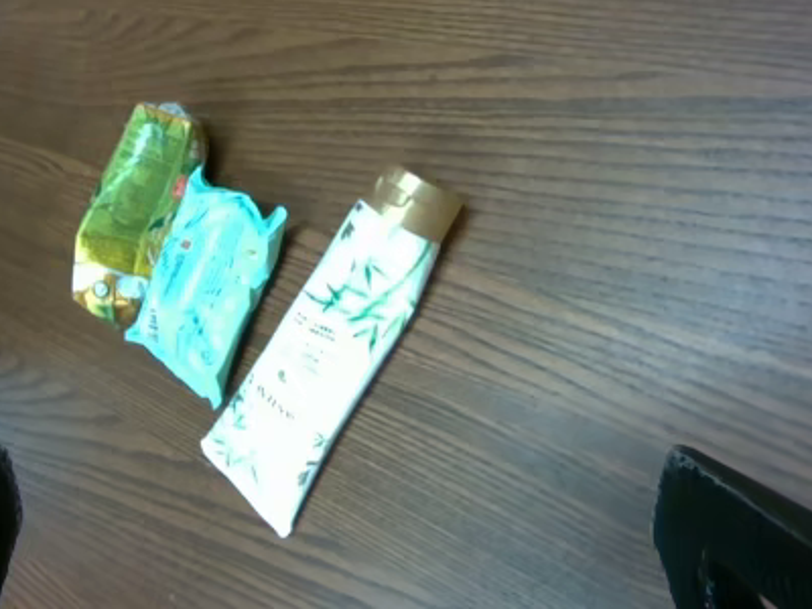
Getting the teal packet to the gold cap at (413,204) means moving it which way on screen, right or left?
Right.
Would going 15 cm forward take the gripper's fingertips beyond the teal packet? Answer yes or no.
No.
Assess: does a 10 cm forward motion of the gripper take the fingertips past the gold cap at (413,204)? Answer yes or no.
No.
